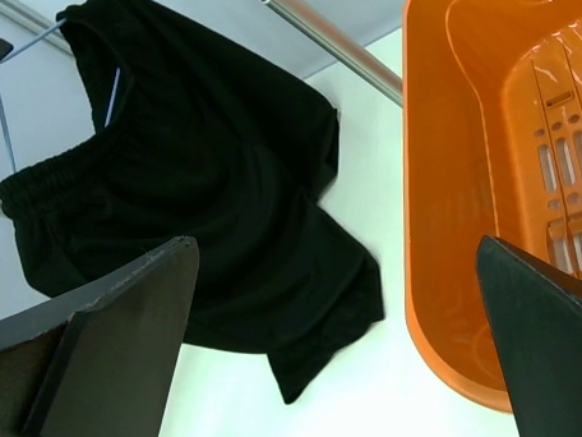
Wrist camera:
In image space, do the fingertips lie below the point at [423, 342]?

no

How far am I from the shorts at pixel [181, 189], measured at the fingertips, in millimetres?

433 mm

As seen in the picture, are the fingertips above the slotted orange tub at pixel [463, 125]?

no

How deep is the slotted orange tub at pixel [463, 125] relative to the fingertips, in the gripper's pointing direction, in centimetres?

23.0 cm

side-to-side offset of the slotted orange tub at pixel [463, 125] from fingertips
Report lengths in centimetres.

right 10.7 cm

